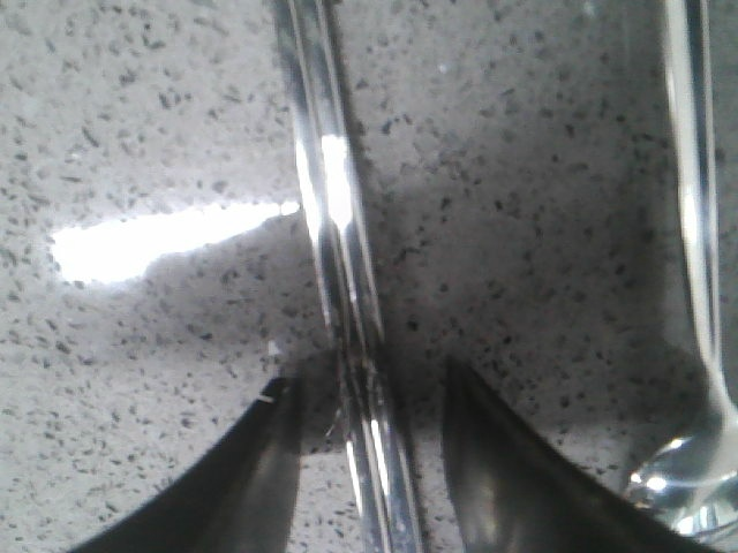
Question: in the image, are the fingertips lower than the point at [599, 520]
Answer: no

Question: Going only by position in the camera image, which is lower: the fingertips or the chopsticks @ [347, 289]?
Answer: the fingertips

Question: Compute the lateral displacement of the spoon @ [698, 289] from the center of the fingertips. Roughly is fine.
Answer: 6 cm to the right

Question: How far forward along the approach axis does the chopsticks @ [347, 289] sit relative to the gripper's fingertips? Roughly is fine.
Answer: 1 cm

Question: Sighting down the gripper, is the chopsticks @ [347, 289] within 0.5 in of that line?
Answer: no

